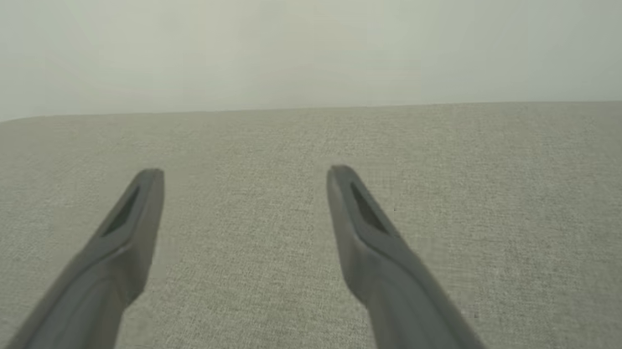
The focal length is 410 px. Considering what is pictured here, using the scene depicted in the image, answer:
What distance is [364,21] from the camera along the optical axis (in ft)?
1.723

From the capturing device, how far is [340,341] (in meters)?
0.193

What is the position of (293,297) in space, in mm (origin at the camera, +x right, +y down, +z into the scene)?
(-9, 64, 215)

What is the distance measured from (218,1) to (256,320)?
47.5 centimetres

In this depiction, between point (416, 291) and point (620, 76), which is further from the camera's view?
point (620, 76)

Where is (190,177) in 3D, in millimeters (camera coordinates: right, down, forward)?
(-96, 3, 322)

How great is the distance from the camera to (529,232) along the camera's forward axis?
0.236m

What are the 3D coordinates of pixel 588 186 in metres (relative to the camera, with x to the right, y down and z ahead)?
(0.166, 0.007, 0.263)

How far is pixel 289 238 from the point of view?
0.252 metres

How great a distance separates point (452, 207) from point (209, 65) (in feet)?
1.498

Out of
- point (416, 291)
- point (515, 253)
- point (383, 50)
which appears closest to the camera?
point (416, 291)

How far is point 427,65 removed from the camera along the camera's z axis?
537 mm

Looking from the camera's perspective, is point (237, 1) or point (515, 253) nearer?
point (515, 253)

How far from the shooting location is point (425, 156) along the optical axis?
31.1 cm

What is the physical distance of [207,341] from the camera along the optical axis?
19.9 cm

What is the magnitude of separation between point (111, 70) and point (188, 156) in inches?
15.78

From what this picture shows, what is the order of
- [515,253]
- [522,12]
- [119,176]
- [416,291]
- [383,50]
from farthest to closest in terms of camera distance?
[383,50] > [522,12] > [119,176] > [515,253] > [416,291]

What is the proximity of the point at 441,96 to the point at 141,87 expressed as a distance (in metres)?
0.461

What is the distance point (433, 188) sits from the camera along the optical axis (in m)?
0.277

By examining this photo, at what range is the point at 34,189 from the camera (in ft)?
1.112

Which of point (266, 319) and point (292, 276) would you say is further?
point (292, 276)

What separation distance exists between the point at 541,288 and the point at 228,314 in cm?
15.3
